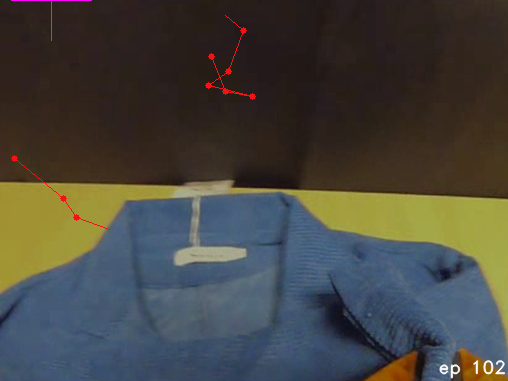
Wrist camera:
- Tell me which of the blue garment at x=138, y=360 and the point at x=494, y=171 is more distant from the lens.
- The point at x=494, y=171.
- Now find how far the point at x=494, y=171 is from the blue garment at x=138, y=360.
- Approx. 344 millimetres.
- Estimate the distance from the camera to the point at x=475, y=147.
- Approx. 305 millimetres.
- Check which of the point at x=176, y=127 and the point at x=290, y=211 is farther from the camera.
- The point at x=176, y=127.
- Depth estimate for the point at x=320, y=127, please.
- Approx. 321 millimetres.
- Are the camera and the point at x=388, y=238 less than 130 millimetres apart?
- Nope.
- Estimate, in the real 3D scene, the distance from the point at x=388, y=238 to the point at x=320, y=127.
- Approx. 117 millimetres.
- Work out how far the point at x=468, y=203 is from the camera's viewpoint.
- Approx. 331 millimetres.
